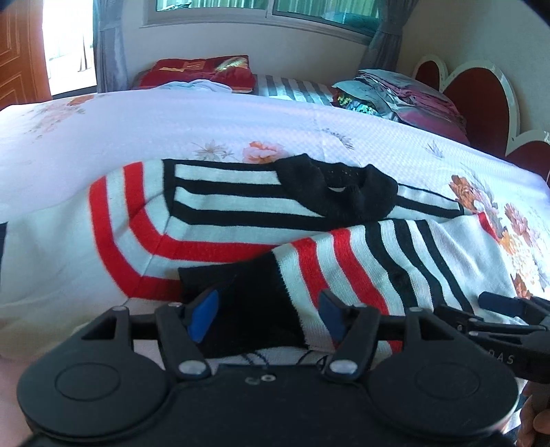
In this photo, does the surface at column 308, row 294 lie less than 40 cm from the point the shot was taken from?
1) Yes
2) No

1

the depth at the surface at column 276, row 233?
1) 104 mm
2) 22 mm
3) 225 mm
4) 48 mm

3

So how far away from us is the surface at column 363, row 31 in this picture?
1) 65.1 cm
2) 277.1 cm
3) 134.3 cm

3

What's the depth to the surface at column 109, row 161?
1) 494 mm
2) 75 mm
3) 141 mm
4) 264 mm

4

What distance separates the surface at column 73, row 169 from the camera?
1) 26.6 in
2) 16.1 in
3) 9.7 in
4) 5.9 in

3

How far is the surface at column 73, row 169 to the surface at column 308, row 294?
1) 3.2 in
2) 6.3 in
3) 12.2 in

3

